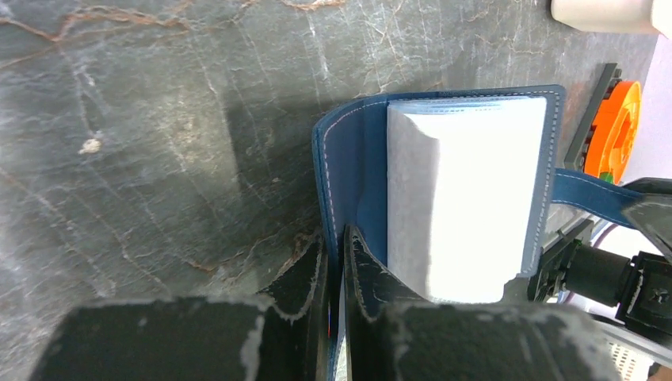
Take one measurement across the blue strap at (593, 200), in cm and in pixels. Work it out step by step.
Real size ≈ 1.7 cm
Endpoints: (590, 212), (601, 180)
Size in pixels = √((601 - 590)² + (212 - 180)²) = 34 px
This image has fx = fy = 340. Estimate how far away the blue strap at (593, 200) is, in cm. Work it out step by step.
Depth = focal length · real size / size in pixels = 340 · 1.7 / 34 = 17.0 cm
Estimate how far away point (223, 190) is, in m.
0.118
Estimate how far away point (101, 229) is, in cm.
9.6
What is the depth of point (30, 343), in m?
0.092
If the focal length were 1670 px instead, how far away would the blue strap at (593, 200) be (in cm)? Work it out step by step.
Depth = focal length · real size / size in pixels = 1670 · 1.7 / 34 = 83.5 cm
